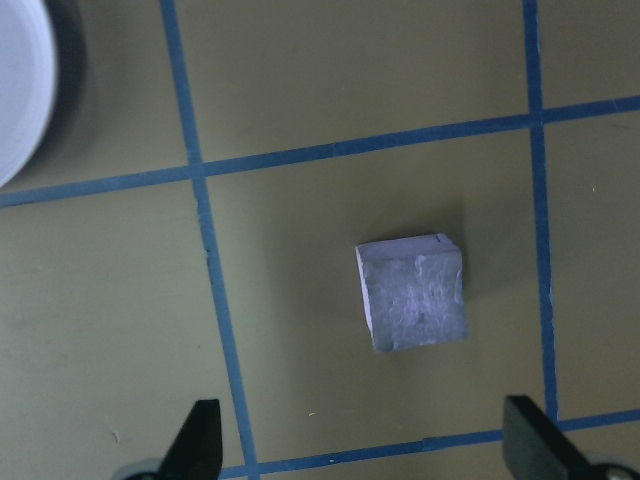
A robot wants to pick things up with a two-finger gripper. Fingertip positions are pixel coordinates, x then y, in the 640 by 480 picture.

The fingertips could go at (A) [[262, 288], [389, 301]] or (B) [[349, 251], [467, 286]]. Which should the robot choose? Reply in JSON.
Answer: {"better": "B", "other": "finger_hits_object"}

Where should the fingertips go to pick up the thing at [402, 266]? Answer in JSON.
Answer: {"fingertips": [[348, 295], [467, 280]]}

